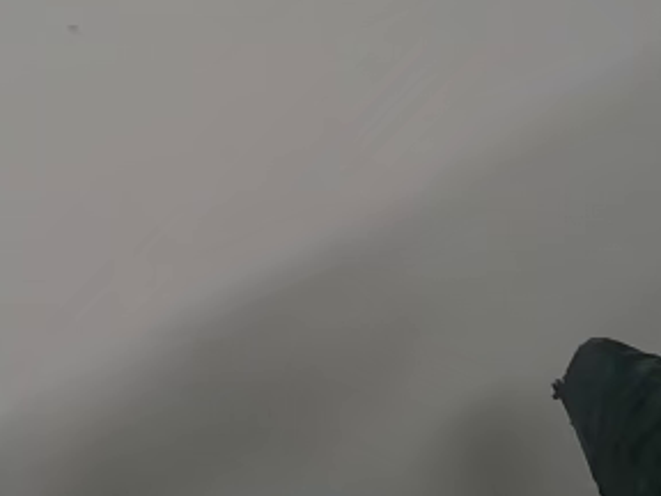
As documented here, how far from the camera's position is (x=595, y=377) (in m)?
0.101

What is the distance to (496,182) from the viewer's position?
0.493 feet

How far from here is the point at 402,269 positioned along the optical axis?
14.4 centimetres

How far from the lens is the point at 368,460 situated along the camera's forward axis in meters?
0.128

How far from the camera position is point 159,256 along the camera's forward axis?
0.148 meters

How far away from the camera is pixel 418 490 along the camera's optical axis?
0.125 metres

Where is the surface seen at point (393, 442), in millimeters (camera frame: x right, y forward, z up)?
(9, 129, -28)

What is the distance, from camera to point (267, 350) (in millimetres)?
139

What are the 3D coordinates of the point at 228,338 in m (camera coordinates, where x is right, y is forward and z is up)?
(-0.016, 0.140, -0.014)

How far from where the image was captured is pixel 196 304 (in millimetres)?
143

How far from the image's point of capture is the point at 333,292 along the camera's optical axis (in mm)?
143
